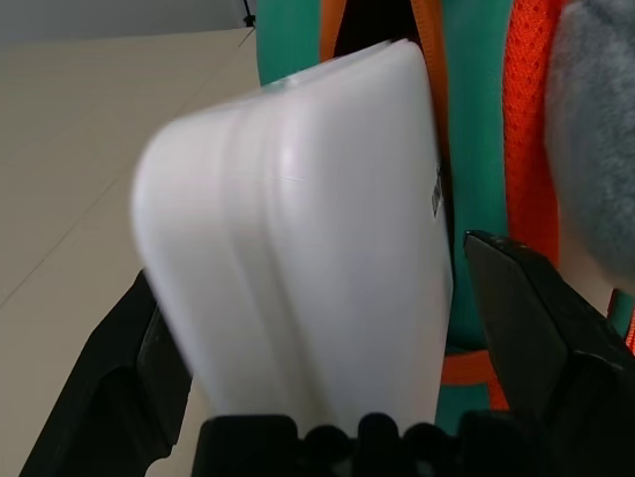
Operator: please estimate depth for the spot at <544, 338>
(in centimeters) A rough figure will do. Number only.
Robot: 8
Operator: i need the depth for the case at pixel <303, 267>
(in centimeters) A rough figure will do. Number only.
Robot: 7
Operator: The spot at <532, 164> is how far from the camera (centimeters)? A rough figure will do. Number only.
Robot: 13
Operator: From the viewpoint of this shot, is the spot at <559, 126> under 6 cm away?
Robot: no
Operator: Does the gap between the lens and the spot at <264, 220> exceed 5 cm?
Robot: yes
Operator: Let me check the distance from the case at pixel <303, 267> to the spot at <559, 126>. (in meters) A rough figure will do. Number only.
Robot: 0.08
